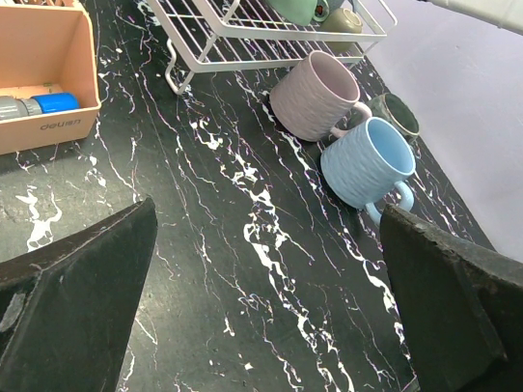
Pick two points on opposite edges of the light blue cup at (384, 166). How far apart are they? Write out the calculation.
Real size ≈ 12.0 cm
Opposite edges: (339, 197), (411, 149)
Size in the image = sqrt((411 - 339)^2 + (197 - 149)^2) = 87 px
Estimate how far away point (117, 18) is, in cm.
44.6
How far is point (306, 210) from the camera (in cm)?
45.5
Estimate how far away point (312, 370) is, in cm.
34.1
